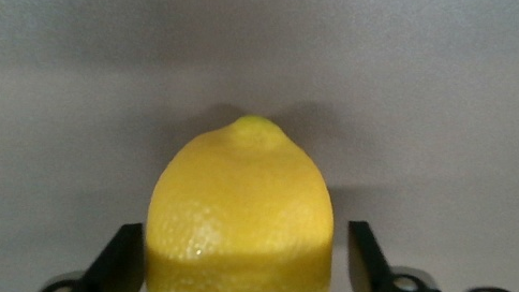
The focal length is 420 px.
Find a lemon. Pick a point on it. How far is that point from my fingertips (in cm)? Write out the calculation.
Where the fingertips would meet: at (245, 235), depth ≈ 16.4 cm
Lemon: at (240, 224), depth ≈ 11.9 cm
Ahead = object depth - fingertip depth = 11.9 - 16.4 = -4.5 cm
Right of the fingertips ≈ 0.2 cm
Down from the fingertips ≈ -1.9 cm
Straight-line distance = √(ahead² + right² + down²) = √((-4.5)² + 0.2² + (-1.9)²) = 4.9 cm
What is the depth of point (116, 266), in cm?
12.6
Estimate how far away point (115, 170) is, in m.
0.177
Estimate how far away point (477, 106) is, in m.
0.169
